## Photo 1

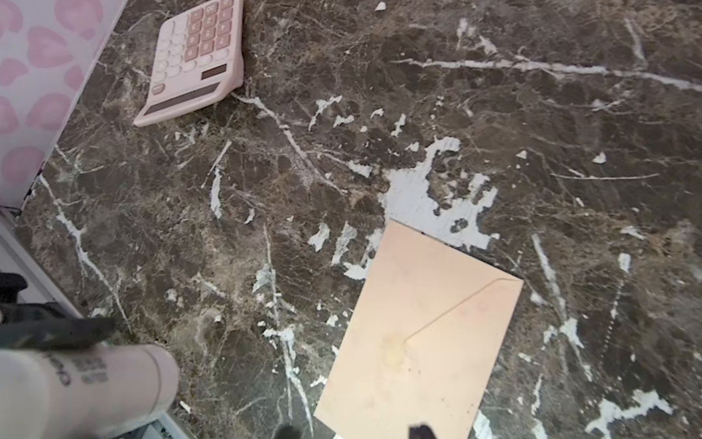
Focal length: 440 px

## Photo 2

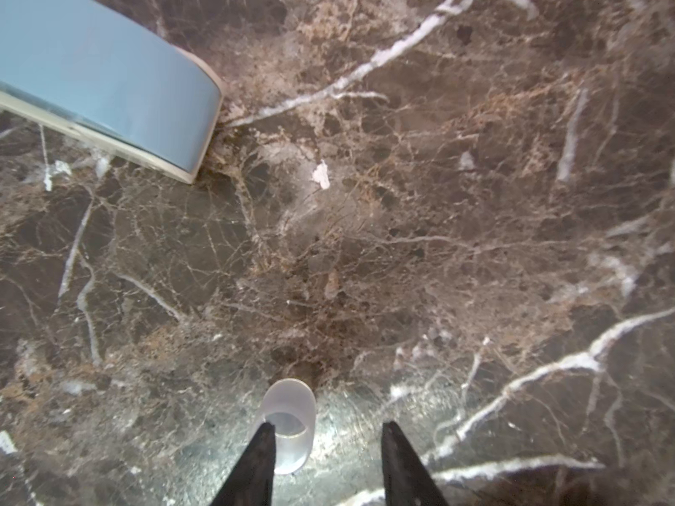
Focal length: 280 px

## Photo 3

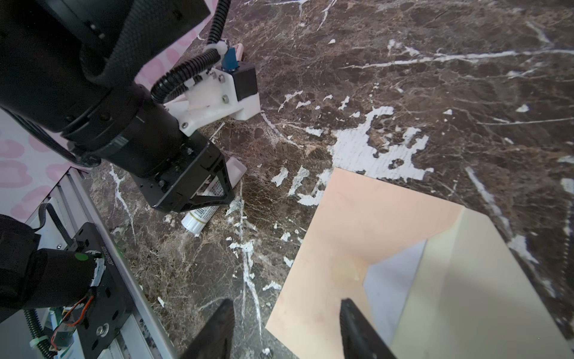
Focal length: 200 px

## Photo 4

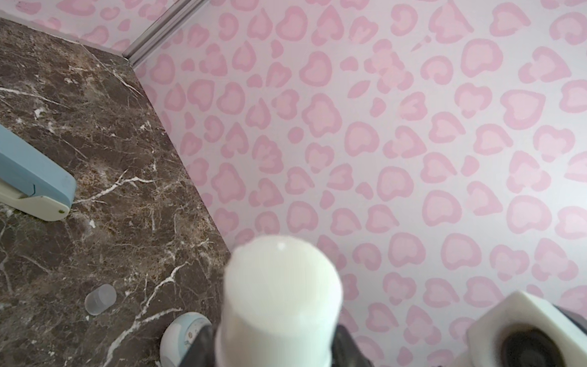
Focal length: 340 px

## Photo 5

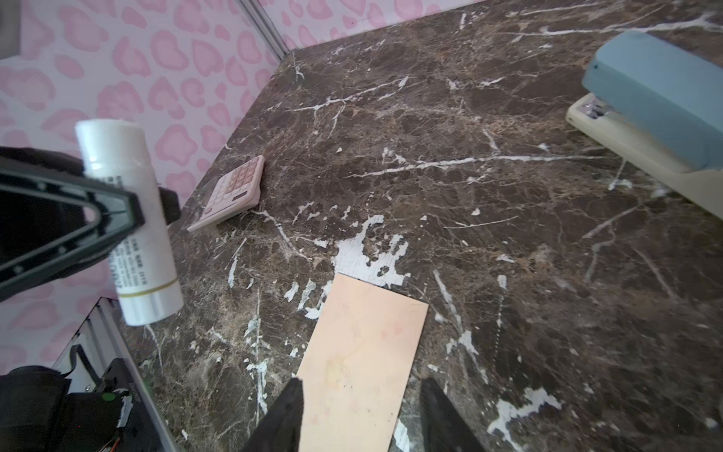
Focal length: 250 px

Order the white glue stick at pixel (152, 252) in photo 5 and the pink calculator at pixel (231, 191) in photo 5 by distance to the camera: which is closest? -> the white glue stick
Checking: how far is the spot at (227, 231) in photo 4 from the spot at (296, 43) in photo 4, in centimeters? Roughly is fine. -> about 43 centimeters
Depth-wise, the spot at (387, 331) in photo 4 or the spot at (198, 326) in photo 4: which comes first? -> the spot at (198, 326) in photo 4
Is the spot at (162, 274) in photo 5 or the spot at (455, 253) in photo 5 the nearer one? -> the spot at (162, 274) in photo 5
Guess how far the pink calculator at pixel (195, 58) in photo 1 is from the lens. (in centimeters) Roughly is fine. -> about 46 centimeters
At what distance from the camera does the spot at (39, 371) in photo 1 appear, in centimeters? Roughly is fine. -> about 10 centimeters
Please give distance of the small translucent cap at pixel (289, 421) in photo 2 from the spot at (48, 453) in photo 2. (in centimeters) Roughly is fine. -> about 12 centimeters
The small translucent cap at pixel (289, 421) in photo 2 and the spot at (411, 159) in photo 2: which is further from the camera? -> the spot at (411, 159) in photo 2
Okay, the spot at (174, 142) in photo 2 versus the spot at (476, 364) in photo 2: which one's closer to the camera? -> the spot at (174, 142) in photo 2
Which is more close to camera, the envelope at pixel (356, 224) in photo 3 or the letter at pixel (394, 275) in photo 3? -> the letter
